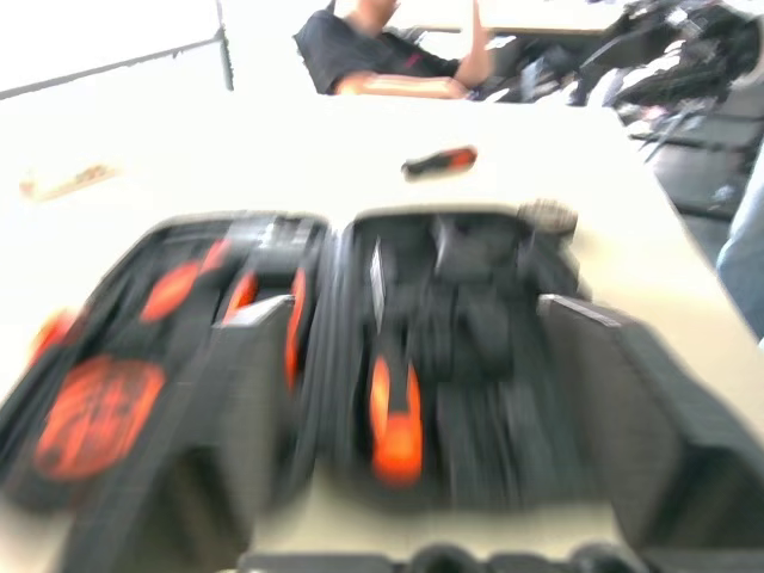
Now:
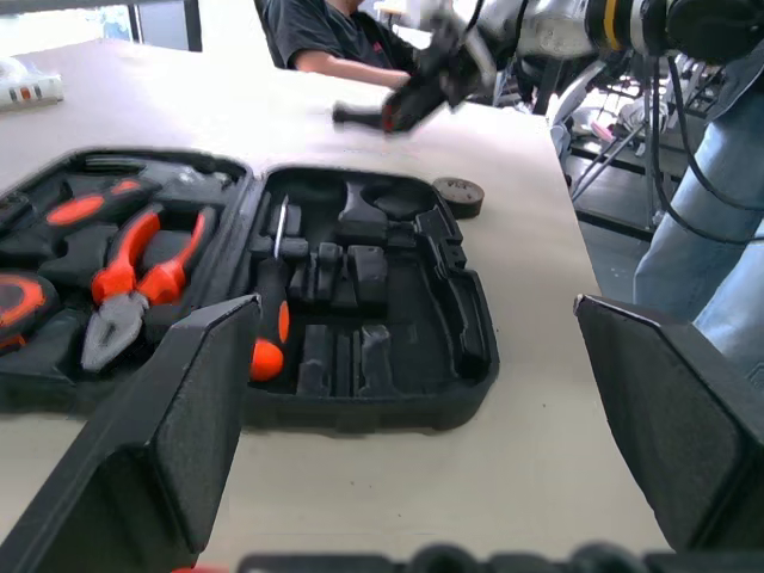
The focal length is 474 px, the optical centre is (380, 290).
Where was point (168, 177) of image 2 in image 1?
[252, 240]
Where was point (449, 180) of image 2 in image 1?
[535, 207]
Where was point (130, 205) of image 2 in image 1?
[222, 278]
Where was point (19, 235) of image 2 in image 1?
[124, 330]
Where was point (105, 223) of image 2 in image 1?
[203, 300]
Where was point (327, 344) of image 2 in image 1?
[464, 423]
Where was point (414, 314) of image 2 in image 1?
[544, 371]
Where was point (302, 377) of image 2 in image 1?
[454, 475]
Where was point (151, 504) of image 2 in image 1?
on the gripper
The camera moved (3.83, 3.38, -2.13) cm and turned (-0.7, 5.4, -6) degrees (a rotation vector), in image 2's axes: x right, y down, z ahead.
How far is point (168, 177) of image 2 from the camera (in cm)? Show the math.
Match in image 1: (252, 240)
Lens distortion: small
Corrected for the turn = (252, 240) rotated by (0.7, -5.4, 6) degrees = (209, 217)
Shift in x = 209 − 168 = 41 px
Pixels from centre = 209 − 380 = -171 px
Depth = (focal length × move right − pixels from centre × move ahead) / shift = (474 × 3.83 − (-171) × (-2.13)) / 41 = (1815.42 − 364.23) / 41 = 1451.19 / 41 = 35.4 cm
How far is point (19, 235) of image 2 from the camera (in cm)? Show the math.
Match in image 1: (124, 330)
Lens distortion: small
Corrected for the turn = (124, 330) rotated by (0.7, -5.4, 6) degrees = (61, 295)
Shift in y = 295 − 235 = 60 px
Pixels from centre = 295 − 290 = 5 px
Depth = (focal length × move down − pixels from centre × move ahead) / shift = (474 × 3.38 − 5 × (-2.13)) / 60 = (1602.12 − (-10.65)) / 60 = 1612.77 / 60 = 26.9 cm
